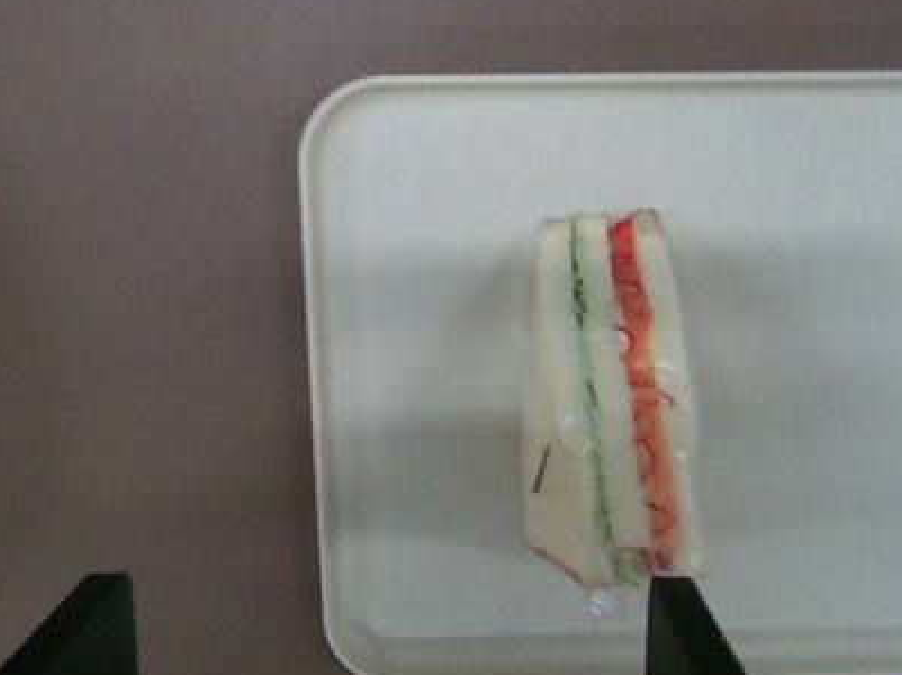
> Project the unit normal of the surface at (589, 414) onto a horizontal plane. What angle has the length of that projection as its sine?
about 41 degrees
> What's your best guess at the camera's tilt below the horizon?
about 76 degrees
